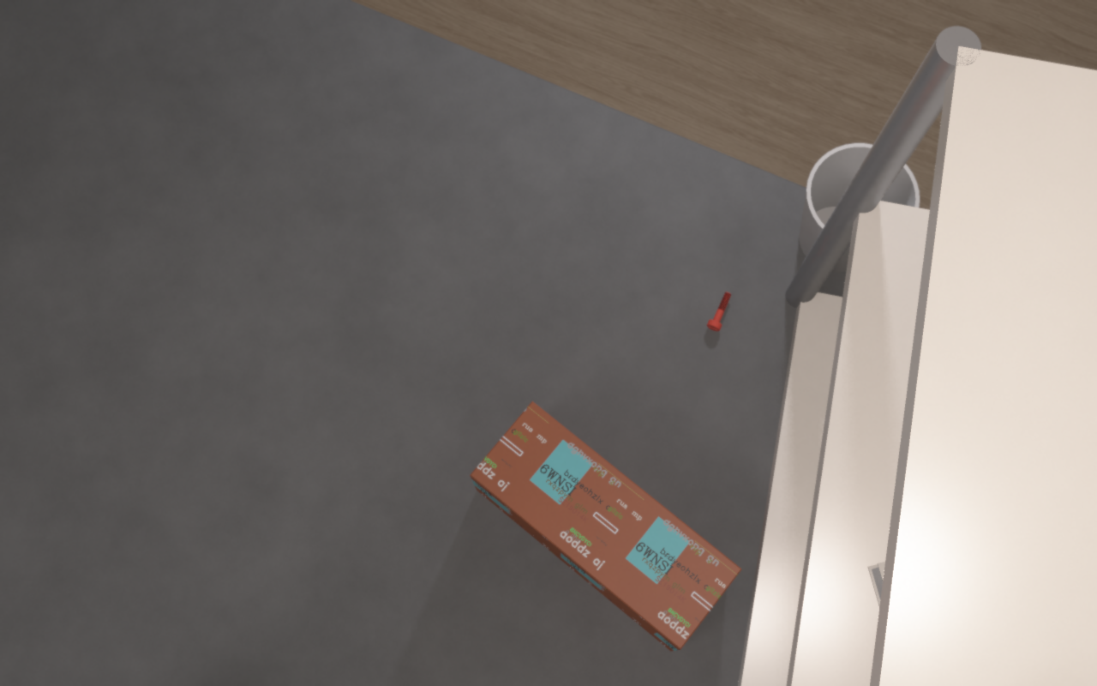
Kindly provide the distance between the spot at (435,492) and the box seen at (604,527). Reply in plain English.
The distance from the spot at (435,492) to the box seen at (604,527) is 15.0 cm.

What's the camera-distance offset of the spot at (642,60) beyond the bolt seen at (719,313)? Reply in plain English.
How much farther the spot at (642,60) is than the bolt seen at (719,313) from the camera: 92.9 cm.

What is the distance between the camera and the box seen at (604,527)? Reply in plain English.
Relative to the camera, the box seen at (604,527) sits at a depth of 80.1 cm.

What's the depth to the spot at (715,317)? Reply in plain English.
The distance between the lens and the spot at (715,317) is 91.0 cm.

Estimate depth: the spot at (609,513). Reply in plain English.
The spot at (609,513) is at a depth of 80.4 cm.

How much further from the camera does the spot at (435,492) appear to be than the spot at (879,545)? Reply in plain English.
The spot at (435,492) sits deeper in the scene than the spot at (879,545), by 21.1 cm.

